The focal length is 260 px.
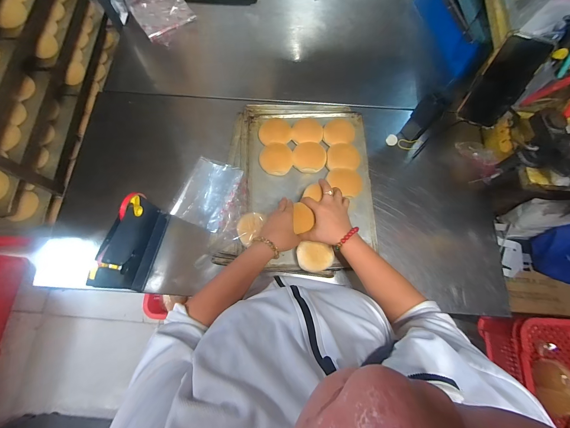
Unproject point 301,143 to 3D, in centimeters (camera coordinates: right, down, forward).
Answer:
(4.4, -19.3, 70.1)

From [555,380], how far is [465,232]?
62.5 cm

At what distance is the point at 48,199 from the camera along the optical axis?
2.517 feet

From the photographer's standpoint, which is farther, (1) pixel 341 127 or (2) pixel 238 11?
(2) pixel 238 11

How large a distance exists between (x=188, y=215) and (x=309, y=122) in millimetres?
425

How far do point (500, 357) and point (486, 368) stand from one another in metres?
0.837

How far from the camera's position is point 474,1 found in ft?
2.526

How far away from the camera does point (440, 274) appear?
68.0 cm

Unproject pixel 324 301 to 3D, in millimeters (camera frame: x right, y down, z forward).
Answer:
(53, 117, 345)

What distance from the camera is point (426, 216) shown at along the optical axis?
0.717 metres

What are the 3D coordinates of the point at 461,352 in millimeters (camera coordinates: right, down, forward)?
(203, 160, 296)

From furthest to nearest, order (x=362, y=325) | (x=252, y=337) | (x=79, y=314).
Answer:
(x=79, y=314) → (x=362, y=325) → (x=252, y=337)

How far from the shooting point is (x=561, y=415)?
82.1 centimetres

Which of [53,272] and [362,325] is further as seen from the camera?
[53,272]

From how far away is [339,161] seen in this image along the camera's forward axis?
0.702 meters

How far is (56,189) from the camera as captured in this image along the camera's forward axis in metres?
0.774

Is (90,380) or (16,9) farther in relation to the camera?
(90,380)

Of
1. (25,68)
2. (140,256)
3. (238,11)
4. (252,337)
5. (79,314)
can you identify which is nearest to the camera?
(252,337)

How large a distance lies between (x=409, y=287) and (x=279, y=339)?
30.0 cm

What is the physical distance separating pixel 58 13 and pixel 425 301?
1.301 metres

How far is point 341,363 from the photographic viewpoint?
257mm

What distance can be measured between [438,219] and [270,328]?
612mm

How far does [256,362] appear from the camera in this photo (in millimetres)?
262
